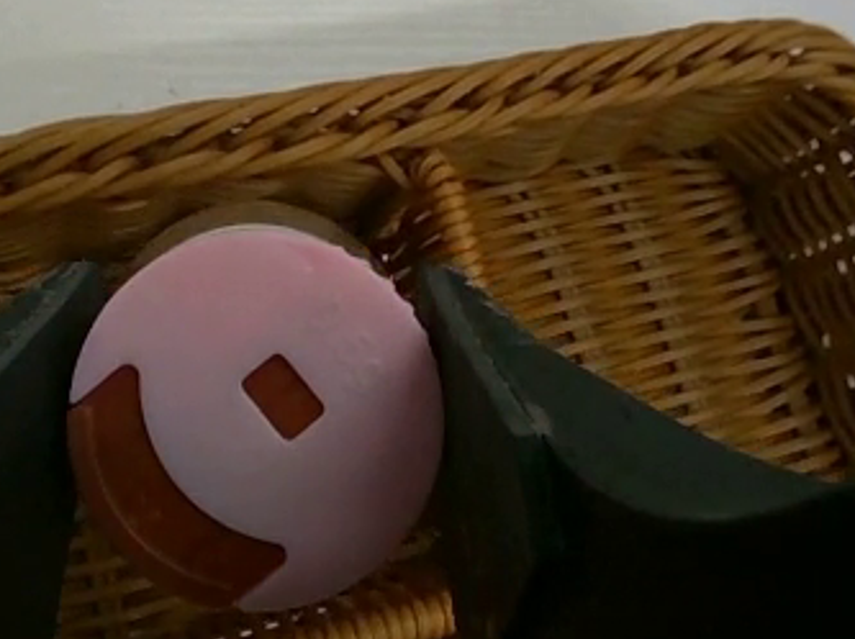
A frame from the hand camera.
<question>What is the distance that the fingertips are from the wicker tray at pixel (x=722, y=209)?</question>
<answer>My estimate: 17.9 cm.</answer>
